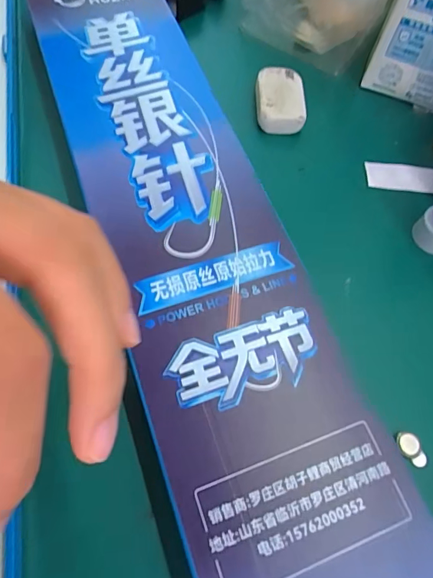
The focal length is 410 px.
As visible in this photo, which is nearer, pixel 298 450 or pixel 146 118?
pixel 298 450

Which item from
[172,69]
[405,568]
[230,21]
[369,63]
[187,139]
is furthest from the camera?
[230,21]

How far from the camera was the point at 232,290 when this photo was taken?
183mm

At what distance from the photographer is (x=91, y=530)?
0.526ft

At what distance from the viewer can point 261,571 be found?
138 mm

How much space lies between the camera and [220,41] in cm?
31.3

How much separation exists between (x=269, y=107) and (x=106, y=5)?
13.1 centimetres

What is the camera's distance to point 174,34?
0.260m

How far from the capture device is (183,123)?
0.226 meters

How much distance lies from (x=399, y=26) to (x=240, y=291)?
0.660 feet

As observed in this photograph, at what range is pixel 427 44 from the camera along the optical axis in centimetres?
25.3

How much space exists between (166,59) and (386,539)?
0.266 meters

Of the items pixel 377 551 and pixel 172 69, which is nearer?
pixel 377 551

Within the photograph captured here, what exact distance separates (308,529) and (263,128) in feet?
0.711

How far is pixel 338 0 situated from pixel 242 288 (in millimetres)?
215

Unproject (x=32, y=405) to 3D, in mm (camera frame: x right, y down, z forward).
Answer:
(-39, 24, 88)

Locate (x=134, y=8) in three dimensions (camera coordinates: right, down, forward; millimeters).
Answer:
(-55, -186, 273)

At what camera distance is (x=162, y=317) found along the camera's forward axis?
0.175 metres

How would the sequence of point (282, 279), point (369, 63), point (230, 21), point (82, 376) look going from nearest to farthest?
point (82, 376) → point (282, 279) → point (369, 63) → point (230, 21)

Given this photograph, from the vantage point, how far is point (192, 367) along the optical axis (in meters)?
0.166

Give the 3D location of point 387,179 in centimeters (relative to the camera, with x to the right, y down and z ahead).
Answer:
(10.5, -6.7, 25.2)

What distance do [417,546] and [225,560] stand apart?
67 millimetres

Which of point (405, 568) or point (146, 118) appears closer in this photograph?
point (405, 568)
